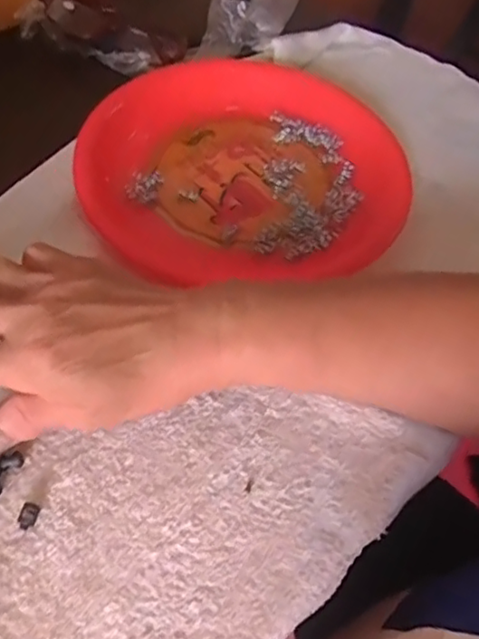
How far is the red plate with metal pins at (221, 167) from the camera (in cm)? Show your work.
Endpoints: (72, 182), (409, 162)
True span ≈ 24.2 cm
Span in the image = √((409 − 72)² + (182 − 162)²) = 338 px
Focal length ≈ 620 px
Depth = focal length × true span / span in the image = 620 × 24.2 / 338 = 44.4 cm
